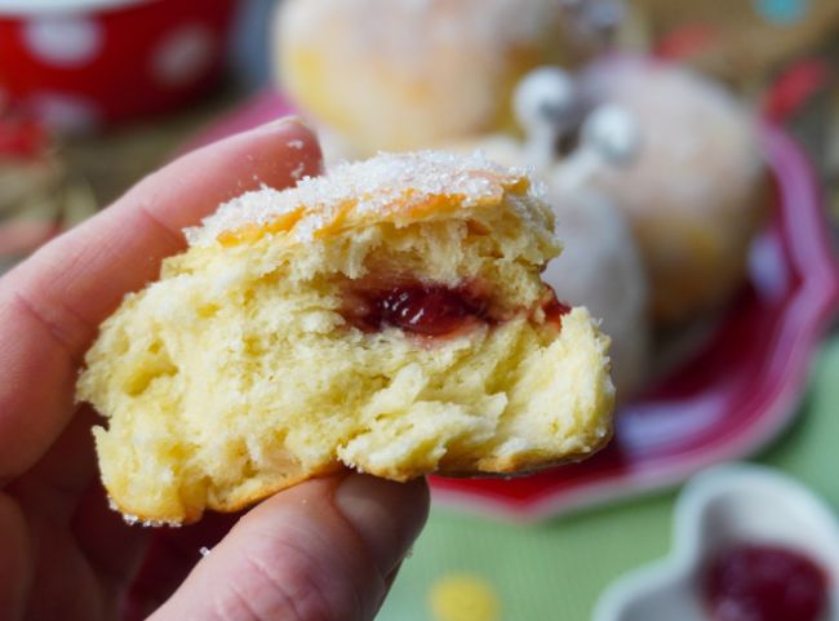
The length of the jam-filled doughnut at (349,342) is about 6.9 centimeters.
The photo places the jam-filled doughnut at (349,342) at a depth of 22.9 centimeters.
